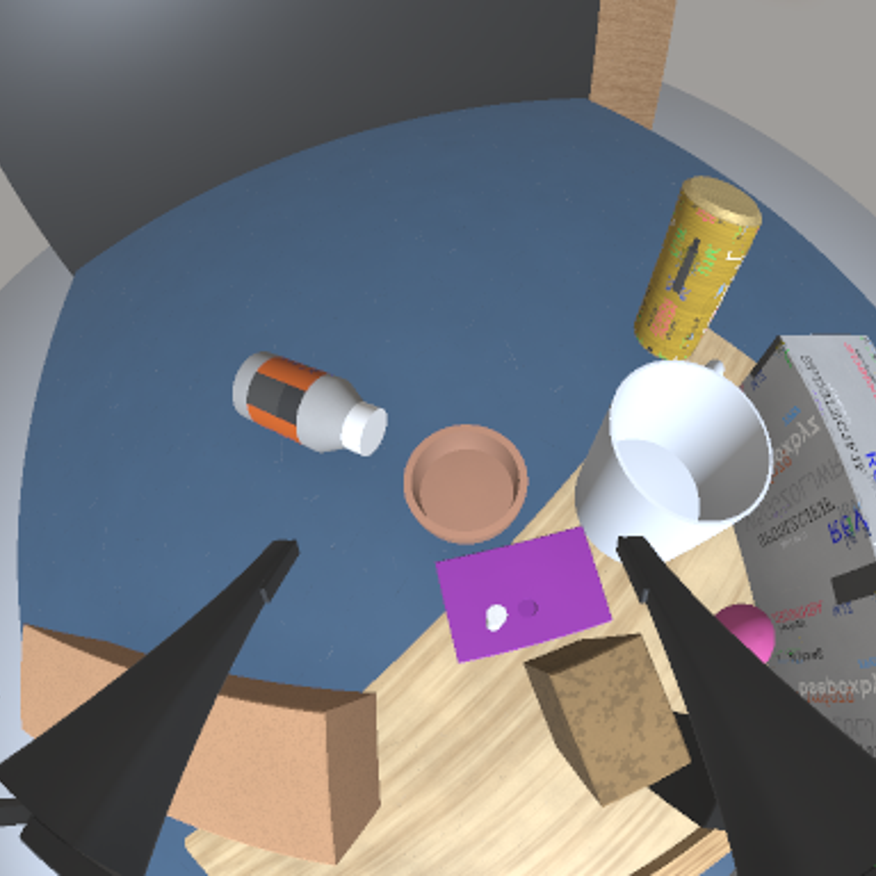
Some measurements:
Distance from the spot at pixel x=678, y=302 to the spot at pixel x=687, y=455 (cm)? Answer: 9.9 cm
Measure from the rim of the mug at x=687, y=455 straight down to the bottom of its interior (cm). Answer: 7.9 cm
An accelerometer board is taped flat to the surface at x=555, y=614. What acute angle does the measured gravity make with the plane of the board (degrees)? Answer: 90°
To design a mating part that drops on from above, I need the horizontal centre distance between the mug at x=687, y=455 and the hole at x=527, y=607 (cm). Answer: 9.6 cm
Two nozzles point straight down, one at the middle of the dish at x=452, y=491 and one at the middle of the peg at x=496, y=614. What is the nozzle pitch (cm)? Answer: 7.9 cm
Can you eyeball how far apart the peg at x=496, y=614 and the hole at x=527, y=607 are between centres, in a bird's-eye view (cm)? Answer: 2.0 cm
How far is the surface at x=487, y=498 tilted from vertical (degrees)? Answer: 90°
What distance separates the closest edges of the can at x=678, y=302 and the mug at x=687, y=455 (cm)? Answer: 4.2 cm
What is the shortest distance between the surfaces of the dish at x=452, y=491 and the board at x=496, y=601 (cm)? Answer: 0.5 cm
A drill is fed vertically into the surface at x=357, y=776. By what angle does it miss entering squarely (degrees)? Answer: 90°
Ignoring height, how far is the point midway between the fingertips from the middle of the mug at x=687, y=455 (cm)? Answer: 11.8 cm
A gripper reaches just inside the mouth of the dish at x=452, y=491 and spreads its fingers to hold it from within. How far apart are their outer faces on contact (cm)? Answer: 6.0 cm
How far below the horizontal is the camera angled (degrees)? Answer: 61°
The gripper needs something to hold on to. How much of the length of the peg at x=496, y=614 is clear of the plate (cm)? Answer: 7.0 cm
